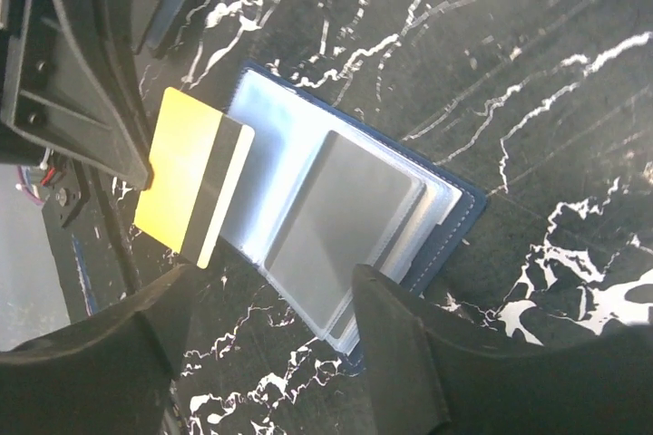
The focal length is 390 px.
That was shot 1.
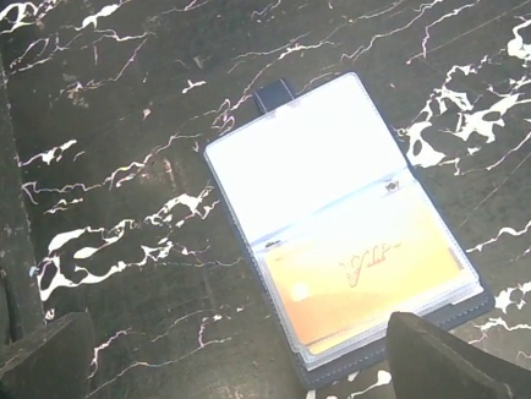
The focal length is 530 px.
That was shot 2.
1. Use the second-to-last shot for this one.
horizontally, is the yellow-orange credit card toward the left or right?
left
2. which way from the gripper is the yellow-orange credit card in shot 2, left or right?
right
